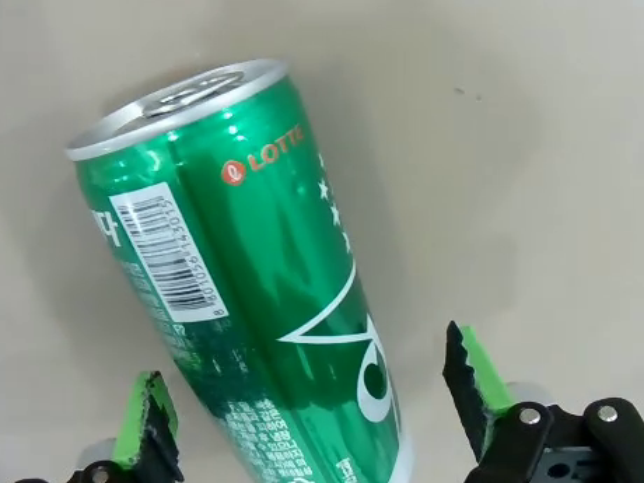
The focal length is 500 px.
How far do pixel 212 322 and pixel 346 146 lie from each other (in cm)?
7.0

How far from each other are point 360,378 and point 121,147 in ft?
0.259

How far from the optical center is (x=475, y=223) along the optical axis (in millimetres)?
170

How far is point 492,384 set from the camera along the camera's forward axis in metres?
0.120

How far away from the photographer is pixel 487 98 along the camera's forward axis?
151 millimetres

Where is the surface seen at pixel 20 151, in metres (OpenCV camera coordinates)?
(-0.093, -0.027, 0.135)

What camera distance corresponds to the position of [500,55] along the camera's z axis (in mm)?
146

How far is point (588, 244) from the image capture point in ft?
0.598

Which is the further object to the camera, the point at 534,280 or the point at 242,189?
the point at 534,280

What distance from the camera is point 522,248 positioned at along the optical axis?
17.7 cm

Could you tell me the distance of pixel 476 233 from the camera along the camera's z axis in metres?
0.172

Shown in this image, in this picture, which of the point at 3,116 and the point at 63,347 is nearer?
the point at 3,116

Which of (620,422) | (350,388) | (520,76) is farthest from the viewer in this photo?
(520,76)

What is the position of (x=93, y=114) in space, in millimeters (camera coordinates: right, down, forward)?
(-67, -37, 134)

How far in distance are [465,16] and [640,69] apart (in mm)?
77

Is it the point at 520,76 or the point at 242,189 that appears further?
the point at 520,76

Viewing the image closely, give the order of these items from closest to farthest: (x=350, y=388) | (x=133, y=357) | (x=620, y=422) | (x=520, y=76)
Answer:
(x=620, y=422)
(x=350, y=388)
(x=520, y=76)
(x=133, y=357)

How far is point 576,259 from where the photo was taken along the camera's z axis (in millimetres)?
184

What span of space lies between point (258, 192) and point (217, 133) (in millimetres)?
14

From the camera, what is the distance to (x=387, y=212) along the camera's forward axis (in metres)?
0.163

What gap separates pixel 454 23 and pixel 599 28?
0.187 feet

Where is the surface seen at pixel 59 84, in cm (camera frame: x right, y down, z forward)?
(-7.7, -4.5, 12.9)

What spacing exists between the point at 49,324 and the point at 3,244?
3.3 centimetres
